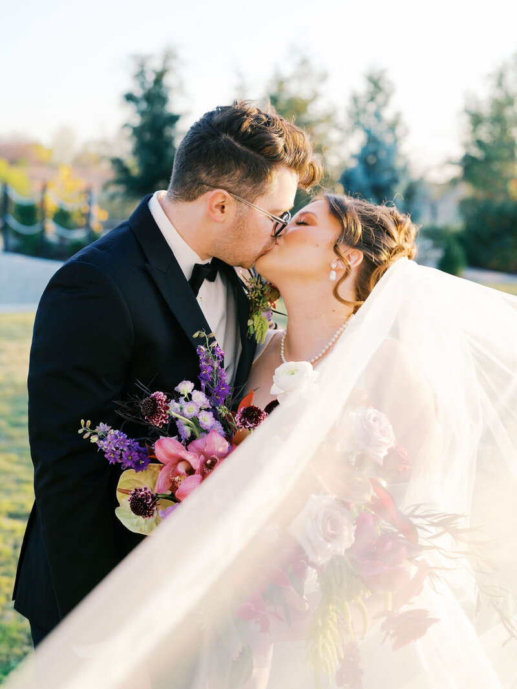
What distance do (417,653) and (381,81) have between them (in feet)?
84.8

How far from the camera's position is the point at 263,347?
327 cm

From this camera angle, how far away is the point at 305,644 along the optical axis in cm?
173

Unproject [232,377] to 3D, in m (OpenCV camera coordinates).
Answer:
(-0.12, 0.15, 2.84)

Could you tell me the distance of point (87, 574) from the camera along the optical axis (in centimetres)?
220

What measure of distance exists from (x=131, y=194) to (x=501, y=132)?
18.1 metres

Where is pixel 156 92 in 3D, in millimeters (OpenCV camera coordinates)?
(-3556, -8738, 21094)

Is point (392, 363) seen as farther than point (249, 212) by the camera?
No

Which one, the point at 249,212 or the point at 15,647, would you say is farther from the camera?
the point at 15,647

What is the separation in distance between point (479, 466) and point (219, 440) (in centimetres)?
92

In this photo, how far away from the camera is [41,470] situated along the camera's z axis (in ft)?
7.05

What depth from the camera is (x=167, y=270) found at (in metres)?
2.40

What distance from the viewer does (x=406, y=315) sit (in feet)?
7.12

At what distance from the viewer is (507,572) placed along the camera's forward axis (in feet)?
6.38

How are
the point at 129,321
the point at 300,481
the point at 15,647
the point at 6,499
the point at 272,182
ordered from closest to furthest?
the point at 300,481 < the point at 129,321 < the point at 272,182 < the point at 15,647 < the point at 6,499

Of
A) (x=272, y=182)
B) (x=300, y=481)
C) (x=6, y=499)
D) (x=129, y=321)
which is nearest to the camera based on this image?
(x=300, y=481)

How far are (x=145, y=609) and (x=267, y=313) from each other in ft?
5.82

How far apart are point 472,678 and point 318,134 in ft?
77.9

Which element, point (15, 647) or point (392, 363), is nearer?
point (392, 363)

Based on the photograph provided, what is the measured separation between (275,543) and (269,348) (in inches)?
65.0

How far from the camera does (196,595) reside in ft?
5.01

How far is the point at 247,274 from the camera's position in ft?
10.2

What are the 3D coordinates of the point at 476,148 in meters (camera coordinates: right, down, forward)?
(10.48, -9.43, 29.20)
